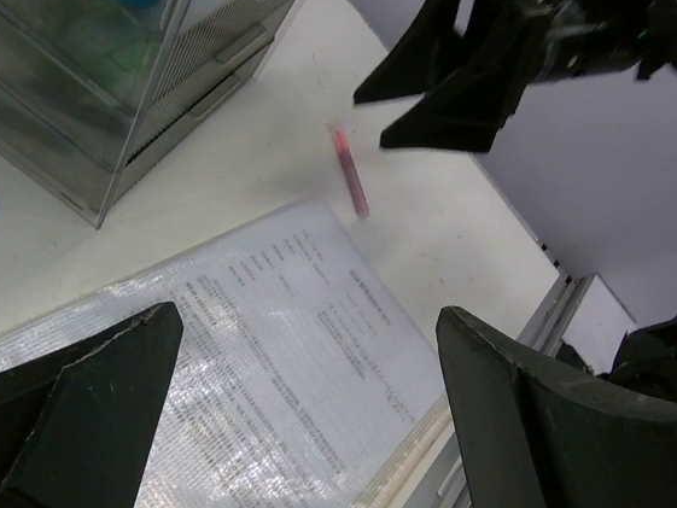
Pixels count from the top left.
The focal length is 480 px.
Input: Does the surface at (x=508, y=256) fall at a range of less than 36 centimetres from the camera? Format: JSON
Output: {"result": false}
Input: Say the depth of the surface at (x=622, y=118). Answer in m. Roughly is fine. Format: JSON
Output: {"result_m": 0.62}
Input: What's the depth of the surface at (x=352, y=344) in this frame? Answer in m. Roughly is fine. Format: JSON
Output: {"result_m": 0.40}
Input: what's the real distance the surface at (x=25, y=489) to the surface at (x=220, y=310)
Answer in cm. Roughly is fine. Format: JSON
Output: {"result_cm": 27}
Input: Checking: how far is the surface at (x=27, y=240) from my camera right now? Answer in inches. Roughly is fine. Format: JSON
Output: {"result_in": 11}
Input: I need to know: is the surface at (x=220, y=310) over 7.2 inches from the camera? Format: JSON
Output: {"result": true}
